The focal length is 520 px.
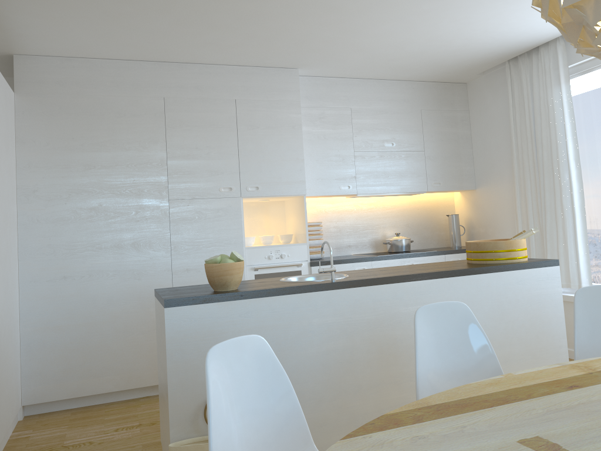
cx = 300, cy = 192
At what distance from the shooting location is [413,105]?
5349mm

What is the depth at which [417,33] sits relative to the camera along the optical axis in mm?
4053

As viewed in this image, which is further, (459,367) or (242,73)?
(242,73)

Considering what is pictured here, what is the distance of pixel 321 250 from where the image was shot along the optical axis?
2918 mm

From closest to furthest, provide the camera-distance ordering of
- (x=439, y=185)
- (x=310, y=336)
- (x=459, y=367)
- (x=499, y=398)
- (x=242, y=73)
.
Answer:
(x=499, y=398)
(x=459, y=367)
(x=310, y=336)
(x=242, y=73)
(x=439, y=185)

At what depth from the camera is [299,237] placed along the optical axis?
4.80 meters

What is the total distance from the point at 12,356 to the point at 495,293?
3146mm

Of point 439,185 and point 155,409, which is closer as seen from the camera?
point 155,409

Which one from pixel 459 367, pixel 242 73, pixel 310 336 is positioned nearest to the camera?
pixel 459 367

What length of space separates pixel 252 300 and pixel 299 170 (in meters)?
2.21

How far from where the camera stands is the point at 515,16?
151 inches

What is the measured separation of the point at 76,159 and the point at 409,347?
2838mm

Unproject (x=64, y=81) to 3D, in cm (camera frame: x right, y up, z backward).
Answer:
(-184, 86, -405)

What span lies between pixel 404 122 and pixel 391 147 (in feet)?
1.03

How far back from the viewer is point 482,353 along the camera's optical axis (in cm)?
210

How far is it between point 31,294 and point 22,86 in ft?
5.15

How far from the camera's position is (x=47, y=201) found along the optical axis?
12.9 feet

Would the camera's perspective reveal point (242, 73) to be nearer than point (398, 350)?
No

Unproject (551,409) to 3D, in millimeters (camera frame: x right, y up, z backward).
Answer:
(652, -561, -1347)

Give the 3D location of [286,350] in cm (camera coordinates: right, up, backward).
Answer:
(-7, -79, -260)

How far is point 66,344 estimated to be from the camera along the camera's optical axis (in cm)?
388

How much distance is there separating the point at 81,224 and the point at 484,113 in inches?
156

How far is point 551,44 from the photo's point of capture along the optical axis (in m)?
4.45
